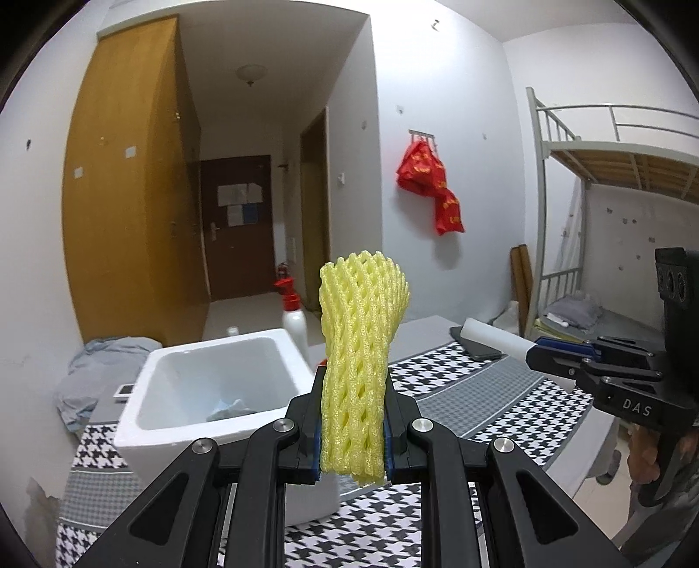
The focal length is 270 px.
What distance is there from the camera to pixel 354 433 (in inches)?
2.92

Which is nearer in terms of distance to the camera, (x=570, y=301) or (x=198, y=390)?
(x=198, y=390)

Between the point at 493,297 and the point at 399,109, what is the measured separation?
5.391 ft

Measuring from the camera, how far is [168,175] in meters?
1.389

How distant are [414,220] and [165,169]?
1677mm

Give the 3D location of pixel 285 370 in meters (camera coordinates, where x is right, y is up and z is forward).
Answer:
(-0.064, -0.064, 0.247)

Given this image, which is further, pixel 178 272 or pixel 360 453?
pixel 178 272

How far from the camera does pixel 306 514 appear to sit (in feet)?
0.684

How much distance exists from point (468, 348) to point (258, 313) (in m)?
2.862

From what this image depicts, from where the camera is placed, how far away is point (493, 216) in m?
1.834

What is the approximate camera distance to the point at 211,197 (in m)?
3.171

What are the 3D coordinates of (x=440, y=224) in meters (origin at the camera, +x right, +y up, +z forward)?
(0.548, 0.494, 1.553)

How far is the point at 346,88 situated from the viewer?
149.1cm

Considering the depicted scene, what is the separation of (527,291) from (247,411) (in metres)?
2.504

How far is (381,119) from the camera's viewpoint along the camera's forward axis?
1265mm

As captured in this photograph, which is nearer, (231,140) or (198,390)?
(198,390)

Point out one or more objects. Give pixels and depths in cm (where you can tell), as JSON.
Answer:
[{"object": "yellow foam net sleeve", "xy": [361, 345]}, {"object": "white foam box", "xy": [210, 385], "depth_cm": 29.0}, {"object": "bunk bed", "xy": [617, 160]}]

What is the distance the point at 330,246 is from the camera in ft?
7.254
